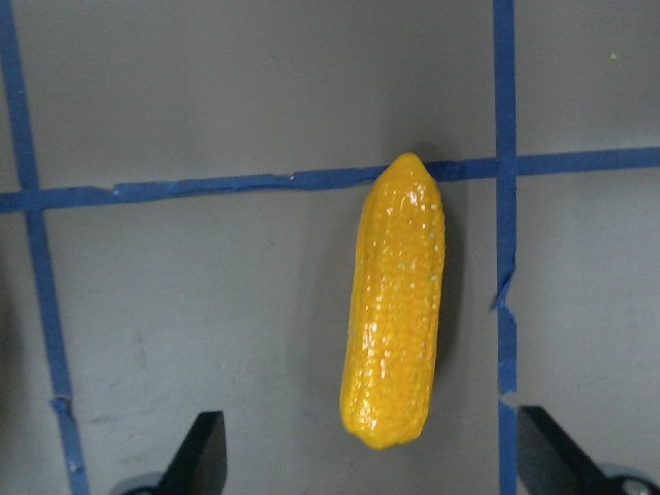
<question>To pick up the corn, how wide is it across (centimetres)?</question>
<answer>Somewhere near 4.0 centimetres.</answer>
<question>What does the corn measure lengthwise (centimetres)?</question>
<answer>Estimated 13.2 centimetres.</answer>
